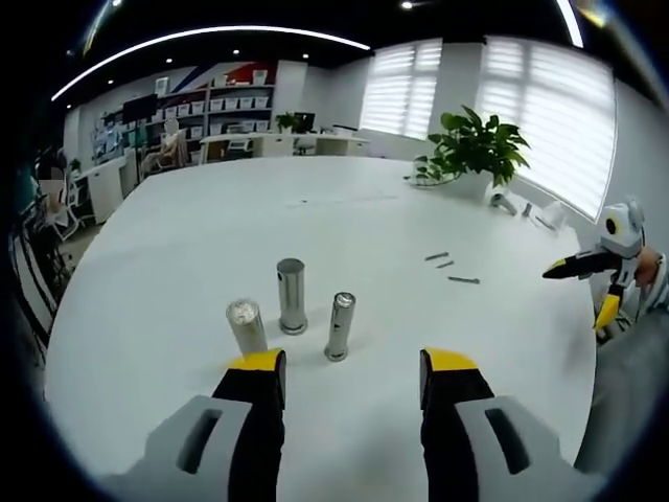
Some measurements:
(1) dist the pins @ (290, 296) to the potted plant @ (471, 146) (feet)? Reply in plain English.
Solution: Around 2.6 feet, point to point.
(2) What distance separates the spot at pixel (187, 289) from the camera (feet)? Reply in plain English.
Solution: Somewhere near 0.6 feet.
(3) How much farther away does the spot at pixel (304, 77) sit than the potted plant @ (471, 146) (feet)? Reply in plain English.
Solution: Just about 10.5 feet.
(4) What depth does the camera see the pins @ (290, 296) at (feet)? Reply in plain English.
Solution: The pins @ (290, 296) sits about 0.5 feet away.
